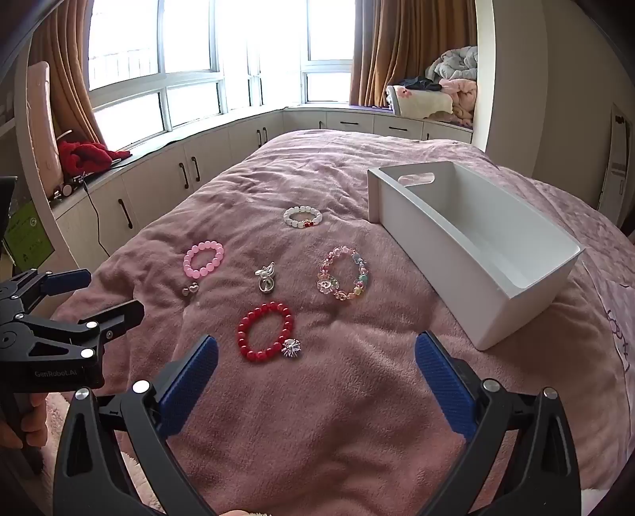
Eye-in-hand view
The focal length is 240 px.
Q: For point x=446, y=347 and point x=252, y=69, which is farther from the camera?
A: Point x=252, y=69
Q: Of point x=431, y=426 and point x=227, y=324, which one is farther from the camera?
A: Point x=227, y=324
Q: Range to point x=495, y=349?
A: About 199 mm
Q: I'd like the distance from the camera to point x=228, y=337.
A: About 246 mm
